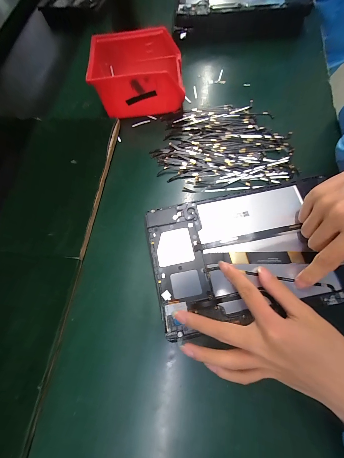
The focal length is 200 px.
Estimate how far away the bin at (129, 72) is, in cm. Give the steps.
Opposite edges: (86, 73), (181, 72)
True span ≈ 15.6 cm
Apparent span = √((181 − 86)² + (73 − 72)²) = 95 px
Distance from the camera = focal length × true span / apparent span = 200 × 15.6 / 95 = 32.8 cm
